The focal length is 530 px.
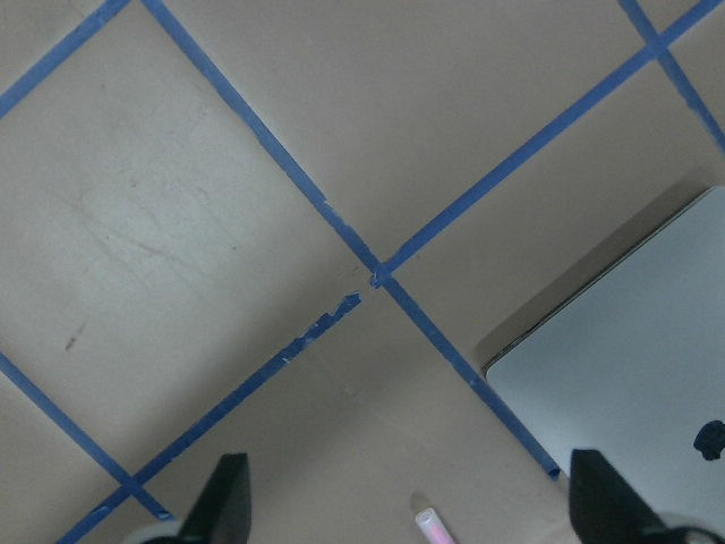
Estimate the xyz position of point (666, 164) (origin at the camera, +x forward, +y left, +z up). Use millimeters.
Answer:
(363, -208, 76)

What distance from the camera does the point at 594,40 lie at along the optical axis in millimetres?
346

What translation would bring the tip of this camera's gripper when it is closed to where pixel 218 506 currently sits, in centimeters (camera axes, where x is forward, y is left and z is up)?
(-4.2, 4.6, 0.5)

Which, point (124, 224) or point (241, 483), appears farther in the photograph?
point (124, 224)

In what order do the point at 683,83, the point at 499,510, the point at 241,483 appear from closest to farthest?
the point at 241,483
the point at 683,83
the point at 499,510

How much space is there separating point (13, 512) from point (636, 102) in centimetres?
52.8

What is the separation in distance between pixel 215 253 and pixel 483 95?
0.21m

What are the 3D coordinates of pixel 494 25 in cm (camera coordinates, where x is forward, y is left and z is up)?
(34.2, -8.4, 16.2)

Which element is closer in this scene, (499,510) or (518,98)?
(518,98)

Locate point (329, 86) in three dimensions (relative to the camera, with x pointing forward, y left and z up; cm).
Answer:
(34.3, 2.4, 12.2)

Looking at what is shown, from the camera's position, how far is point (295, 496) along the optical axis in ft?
1.28

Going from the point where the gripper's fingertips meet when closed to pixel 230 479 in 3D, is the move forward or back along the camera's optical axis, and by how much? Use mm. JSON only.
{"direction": "back", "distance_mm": 31}

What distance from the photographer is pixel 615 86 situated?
0.35 m

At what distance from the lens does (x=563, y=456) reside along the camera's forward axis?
0.39m

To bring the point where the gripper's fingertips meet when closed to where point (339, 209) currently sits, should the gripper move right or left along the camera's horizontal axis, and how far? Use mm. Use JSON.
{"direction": "left", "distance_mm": 30}

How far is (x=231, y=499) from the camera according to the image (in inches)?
5.01

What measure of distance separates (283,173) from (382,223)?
7.4 centimetres

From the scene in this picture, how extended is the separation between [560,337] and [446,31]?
0.22 m

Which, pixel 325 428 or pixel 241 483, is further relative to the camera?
pixel 325 428

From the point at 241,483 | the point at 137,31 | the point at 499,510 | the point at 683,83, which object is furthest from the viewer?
the point at 499,510

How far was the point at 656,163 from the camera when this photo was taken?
0.36m

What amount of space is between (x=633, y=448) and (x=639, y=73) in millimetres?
267

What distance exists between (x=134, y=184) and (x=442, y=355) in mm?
241

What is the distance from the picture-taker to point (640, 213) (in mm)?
367

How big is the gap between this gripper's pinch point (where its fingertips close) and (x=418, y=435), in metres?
0.24

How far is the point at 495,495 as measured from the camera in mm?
398

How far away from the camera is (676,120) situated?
1.173 feet
